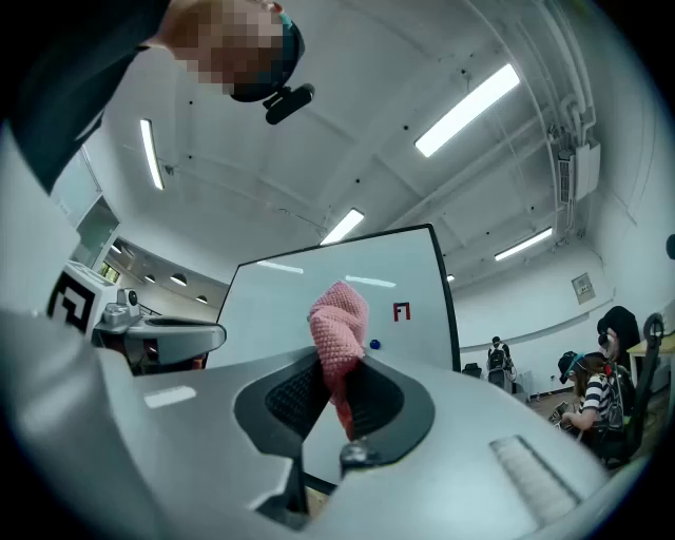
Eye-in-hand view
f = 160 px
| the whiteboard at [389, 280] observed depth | 0.51 meters |
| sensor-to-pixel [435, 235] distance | 0.52 meters |
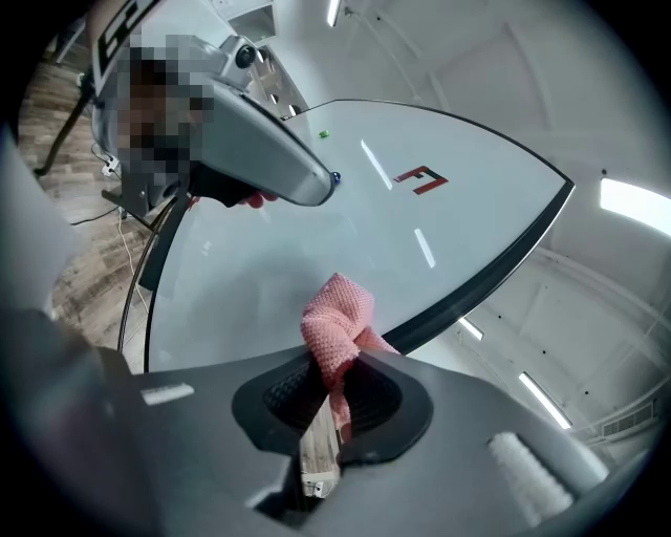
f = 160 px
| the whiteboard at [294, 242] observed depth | 0.18 meters |
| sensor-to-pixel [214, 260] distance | 0.22 meters |
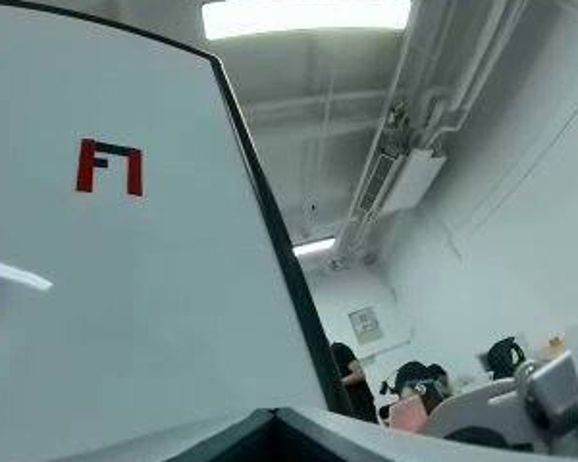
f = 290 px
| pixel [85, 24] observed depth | 0.30 meters |
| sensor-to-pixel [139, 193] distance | 0.19 meters |
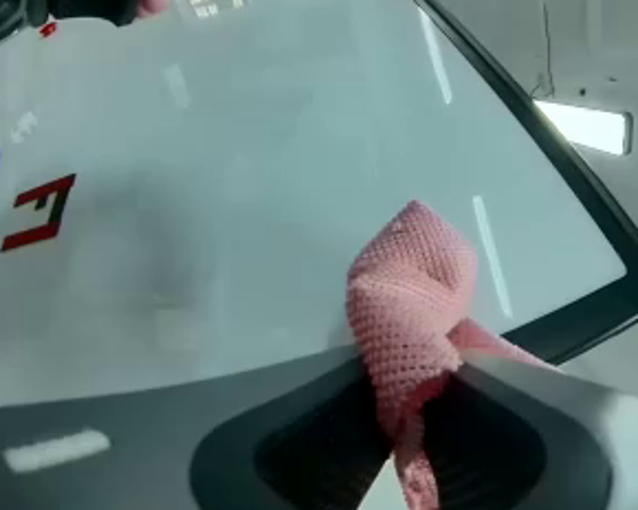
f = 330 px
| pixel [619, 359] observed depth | 2.02 meters |
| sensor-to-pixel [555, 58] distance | 1.98 meters |
